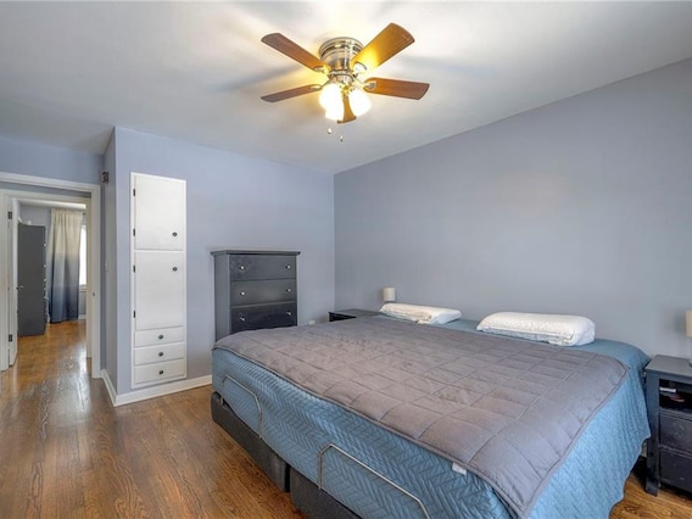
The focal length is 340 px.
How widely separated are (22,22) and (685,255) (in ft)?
13.3

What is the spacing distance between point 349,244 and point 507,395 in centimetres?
334

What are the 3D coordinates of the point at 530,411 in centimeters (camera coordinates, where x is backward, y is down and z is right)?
(-125, 56, 67)

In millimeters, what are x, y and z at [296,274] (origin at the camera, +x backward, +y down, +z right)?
(-4083, 185, -613)

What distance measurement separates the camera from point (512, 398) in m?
1.36

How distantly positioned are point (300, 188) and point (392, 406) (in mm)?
3606

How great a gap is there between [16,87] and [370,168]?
333 centimetres

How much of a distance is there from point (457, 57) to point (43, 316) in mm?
7651

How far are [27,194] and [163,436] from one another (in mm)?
3270

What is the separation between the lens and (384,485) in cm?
117

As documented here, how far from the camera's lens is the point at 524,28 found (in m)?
1.86

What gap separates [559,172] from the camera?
107 inches

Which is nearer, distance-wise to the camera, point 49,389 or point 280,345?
point 280,345

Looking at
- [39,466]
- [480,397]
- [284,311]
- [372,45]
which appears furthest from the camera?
[284,311]

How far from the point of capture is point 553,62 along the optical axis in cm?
219

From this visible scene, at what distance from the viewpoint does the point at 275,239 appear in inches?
165

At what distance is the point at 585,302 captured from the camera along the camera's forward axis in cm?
259

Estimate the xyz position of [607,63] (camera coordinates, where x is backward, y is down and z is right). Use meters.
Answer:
(-2.22, -1.26, 1.68)

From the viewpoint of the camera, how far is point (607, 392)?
1616mm

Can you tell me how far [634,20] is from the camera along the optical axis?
1.82 metres

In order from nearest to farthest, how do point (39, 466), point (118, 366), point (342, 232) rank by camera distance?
1. point (39, 466)
2. point (118, 366)
3. point (342, 232)

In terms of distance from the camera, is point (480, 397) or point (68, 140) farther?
point (68, 140)

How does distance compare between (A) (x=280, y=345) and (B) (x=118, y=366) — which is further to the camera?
(B) (x=118, y=366)
